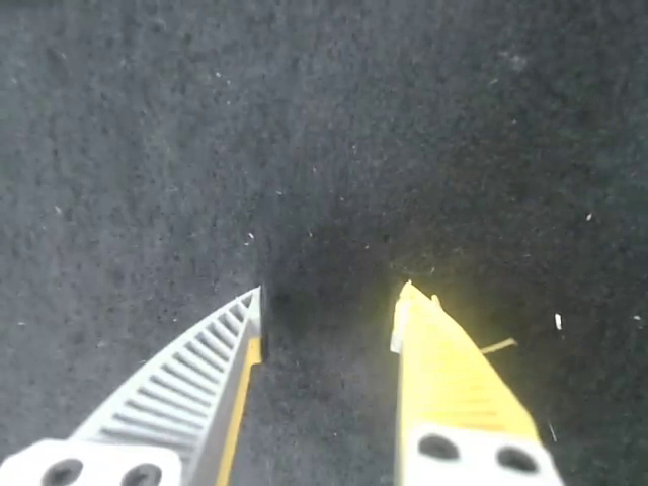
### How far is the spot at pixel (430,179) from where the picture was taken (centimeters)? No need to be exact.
12 cm

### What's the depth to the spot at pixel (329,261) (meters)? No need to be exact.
0.12 m

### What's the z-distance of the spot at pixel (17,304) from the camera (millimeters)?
126 mm

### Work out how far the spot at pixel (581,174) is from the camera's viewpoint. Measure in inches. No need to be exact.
5 in

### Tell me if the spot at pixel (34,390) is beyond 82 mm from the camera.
yes

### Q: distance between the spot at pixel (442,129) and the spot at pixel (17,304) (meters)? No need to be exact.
0.12 m

